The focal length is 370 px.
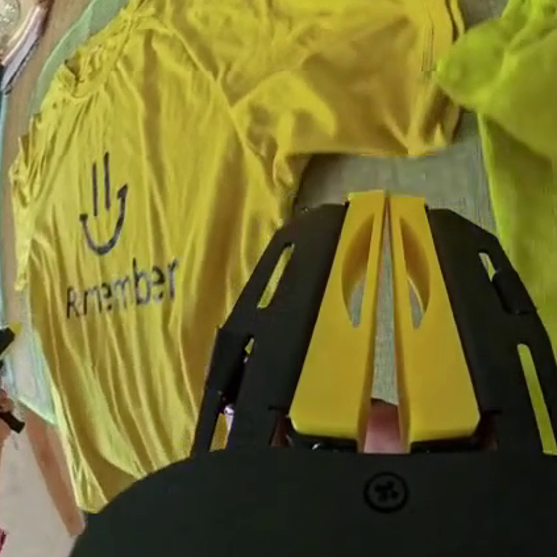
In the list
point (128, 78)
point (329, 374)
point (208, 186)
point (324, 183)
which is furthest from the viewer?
point (128, 78)

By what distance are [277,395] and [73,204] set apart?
631 mm

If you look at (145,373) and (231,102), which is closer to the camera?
(231,102)

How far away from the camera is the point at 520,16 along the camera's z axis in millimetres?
151

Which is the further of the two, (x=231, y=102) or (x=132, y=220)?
(x=132, y=220)

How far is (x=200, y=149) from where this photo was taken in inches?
14.05

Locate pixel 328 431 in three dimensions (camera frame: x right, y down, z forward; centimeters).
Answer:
(0.8, 2.8, 6.5)

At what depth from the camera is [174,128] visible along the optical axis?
38.5cm

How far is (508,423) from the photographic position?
0.182ft

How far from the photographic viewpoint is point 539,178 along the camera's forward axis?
171 millimetres

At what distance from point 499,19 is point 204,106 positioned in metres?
0.285

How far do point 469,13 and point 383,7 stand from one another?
0.071 metres

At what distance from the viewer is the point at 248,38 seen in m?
0.313

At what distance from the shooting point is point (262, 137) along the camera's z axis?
11.57 inches

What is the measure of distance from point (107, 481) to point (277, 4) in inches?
29.07

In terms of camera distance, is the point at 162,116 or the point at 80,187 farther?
the point at 80,187

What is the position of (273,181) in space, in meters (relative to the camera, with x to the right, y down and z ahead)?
(-0.006, -0.076, 0.290)

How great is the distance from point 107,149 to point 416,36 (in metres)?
0.447

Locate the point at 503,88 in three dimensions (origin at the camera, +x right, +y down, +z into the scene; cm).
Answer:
(10.4, -8.9, 13.5)

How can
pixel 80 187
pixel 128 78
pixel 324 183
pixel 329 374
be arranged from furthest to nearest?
pixel 80 187, pixel 128 78, pixel 324 183, pixel 329 374

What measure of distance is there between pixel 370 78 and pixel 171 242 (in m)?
0.261

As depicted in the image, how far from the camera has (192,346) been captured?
0.376 m

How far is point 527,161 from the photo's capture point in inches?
6.79
